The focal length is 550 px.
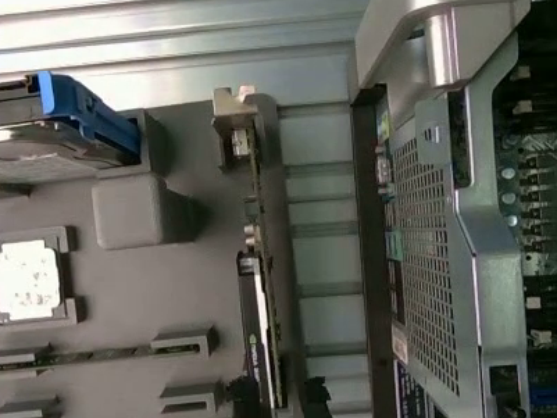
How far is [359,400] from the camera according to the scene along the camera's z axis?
362mm

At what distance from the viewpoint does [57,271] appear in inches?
13.51

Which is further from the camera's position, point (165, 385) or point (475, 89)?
point (165, 385)

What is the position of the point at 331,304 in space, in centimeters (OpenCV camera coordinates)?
(3.5, 6.4, 36.6)

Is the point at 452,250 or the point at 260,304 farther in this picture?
the point at 260,304

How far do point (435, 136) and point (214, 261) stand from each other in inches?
7.50

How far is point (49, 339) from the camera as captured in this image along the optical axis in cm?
35.7

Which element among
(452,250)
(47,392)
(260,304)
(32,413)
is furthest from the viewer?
(47,392)

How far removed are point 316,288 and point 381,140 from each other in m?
0.10

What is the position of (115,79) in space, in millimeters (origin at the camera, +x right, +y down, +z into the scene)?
(-111, -88, 371)

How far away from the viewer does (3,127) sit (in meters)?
0.21

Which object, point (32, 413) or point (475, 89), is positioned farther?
point (32, 413)

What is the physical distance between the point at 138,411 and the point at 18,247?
13.4 centimetres

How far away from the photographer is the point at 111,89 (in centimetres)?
37.1

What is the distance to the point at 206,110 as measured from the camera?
0.36 meters

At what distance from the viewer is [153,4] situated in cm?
37.3

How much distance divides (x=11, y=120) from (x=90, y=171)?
4.61 inches

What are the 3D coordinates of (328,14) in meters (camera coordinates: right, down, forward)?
(0.033, -0.129, 0.371)

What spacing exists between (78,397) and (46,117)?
8.76 inches

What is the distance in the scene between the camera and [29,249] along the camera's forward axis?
345 millimetres

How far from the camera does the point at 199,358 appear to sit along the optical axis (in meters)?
0.36

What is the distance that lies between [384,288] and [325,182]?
0.260 feet

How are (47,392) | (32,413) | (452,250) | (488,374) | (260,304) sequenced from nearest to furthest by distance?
1. (488,374)
2. (452,250)
3. (260,304)
4. (32,413)
5. (47,392)
